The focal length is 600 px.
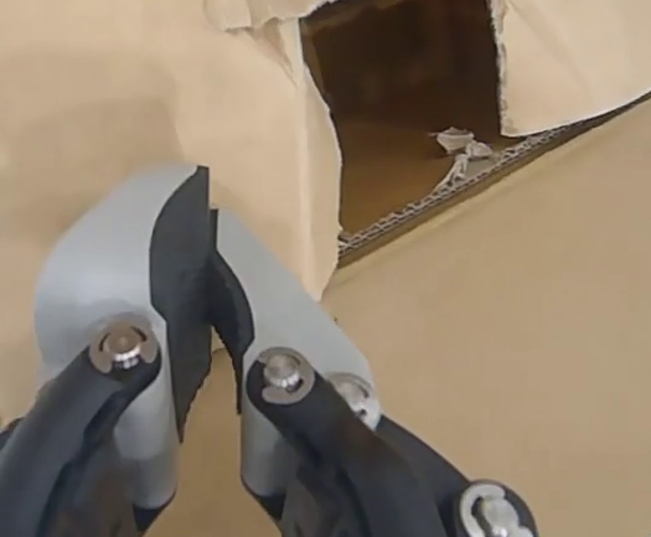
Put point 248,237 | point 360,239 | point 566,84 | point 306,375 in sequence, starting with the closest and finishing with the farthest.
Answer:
point 306,375 < point 248,237 < point 360,239 < point 566,84

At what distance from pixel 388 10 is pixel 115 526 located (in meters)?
0.349

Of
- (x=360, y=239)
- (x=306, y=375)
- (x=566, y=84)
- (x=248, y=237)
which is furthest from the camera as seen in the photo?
(x=566, y=84)

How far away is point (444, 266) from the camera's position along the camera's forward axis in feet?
0.650

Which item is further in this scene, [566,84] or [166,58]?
[566,84]

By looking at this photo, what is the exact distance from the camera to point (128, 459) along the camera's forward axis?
89 mm

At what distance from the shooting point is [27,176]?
0.125 metres

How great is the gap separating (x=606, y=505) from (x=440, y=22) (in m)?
0.268

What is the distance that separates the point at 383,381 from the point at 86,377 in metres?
0.114

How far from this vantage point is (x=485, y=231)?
207 millimetres

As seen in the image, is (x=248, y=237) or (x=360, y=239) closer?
(x=248, y=237)

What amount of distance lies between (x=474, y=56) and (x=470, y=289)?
0.200 meters

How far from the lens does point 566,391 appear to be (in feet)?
0.690

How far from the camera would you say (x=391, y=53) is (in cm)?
37.2

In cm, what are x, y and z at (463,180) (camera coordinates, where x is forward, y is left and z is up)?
(21.2, -4.6, 3.0)

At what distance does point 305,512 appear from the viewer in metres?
0.088

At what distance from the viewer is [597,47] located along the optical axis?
0.751 ft

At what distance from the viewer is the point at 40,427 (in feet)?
0.249

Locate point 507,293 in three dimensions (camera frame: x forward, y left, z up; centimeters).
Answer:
(20.8, -5.8, -0.8)

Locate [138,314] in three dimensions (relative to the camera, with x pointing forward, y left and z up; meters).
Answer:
(0.091, 0.029, -0.007)

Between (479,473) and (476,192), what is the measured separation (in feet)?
0.286

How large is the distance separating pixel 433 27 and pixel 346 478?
33.9cm
